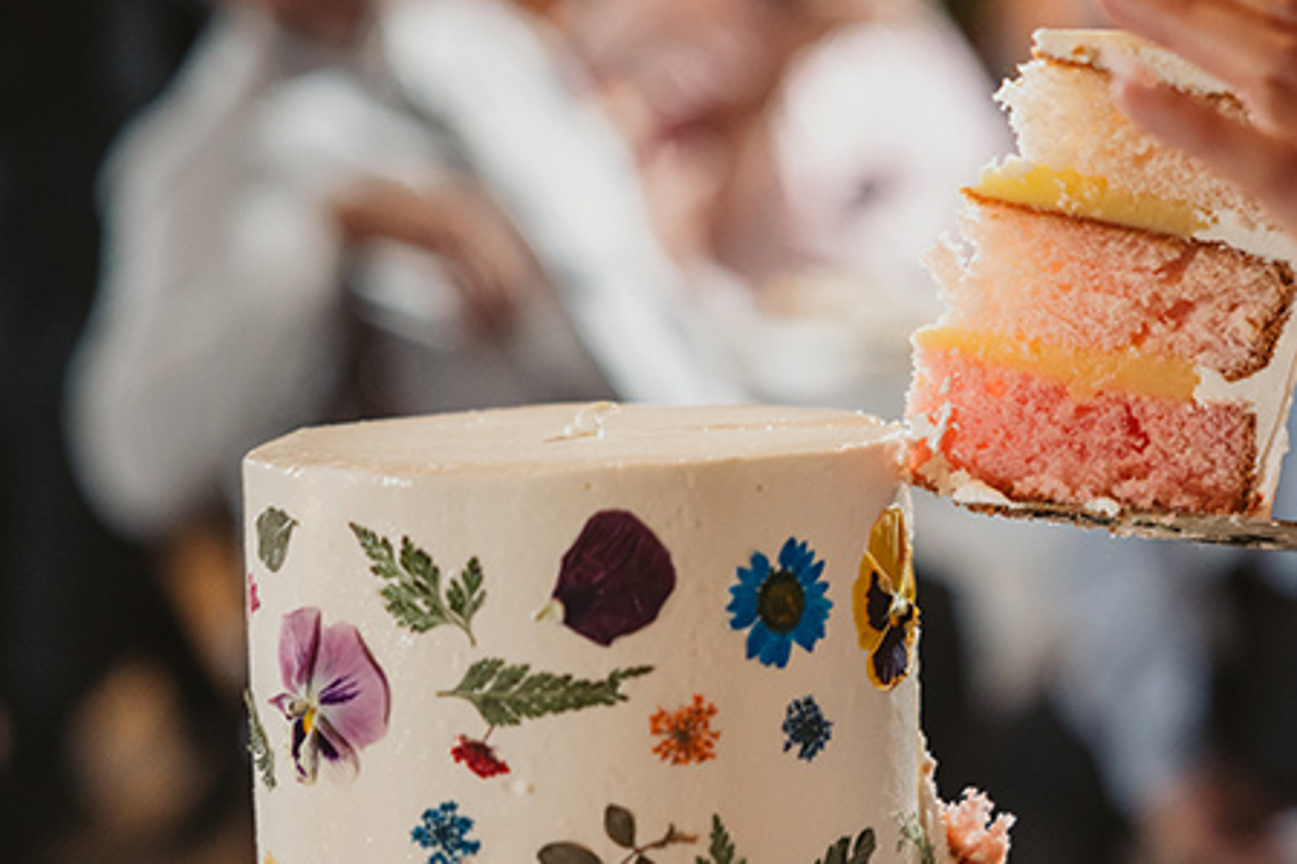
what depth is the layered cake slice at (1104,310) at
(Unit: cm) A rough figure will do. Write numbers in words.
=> Eighty-five centimetres
